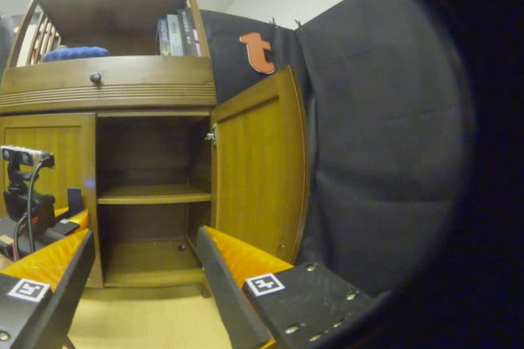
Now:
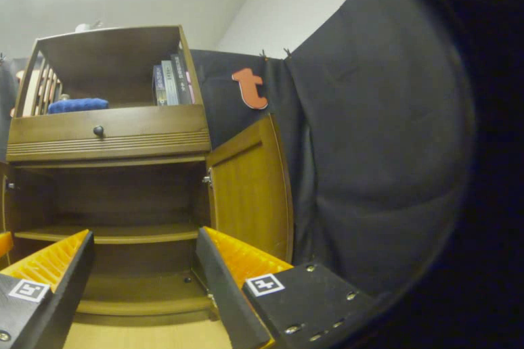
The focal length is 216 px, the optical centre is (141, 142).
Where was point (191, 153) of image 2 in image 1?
[194, 107]
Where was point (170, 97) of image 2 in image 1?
[175, 49]
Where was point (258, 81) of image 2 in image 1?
[266, 46]
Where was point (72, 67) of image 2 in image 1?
[72, 20]
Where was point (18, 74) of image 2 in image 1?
[15, 29]
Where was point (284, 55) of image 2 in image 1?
[294, 26]
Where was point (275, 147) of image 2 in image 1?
[294, 102]
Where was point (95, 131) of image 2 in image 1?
[92, 79]
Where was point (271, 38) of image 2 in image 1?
[281, 11]
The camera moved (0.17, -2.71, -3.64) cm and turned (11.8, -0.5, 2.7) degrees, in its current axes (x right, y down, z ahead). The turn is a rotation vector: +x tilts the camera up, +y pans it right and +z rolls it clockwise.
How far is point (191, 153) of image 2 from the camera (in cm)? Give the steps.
In image 1: (194, 107)
Lens distortion: too large to triangulate
Depth: about 52.9 cm
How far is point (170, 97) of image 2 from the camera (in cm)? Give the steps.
In image 1: (175, 49)
Lens distortion: too large to triangulate
Depth: about 71.2 cm
